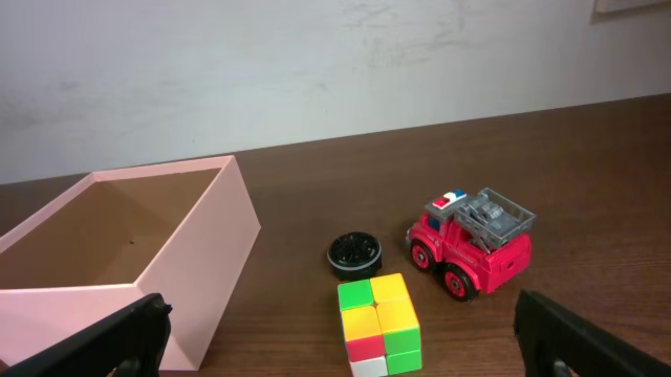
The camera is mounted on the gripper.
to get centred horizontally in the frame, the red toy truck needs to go left.
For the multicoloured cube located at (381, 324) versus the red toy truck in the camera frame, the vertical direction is down.
